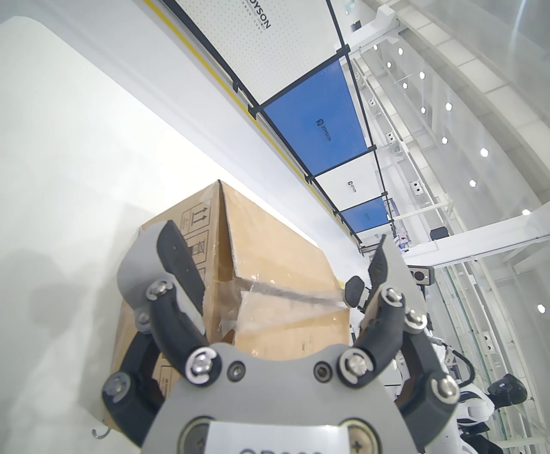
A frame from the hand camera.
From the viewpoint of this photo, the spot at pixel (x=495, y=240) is 17.7ft away.
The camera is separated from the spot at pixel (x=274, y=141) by 8.7ft.
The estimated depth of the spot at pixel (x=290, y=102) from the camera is 7.6ft.
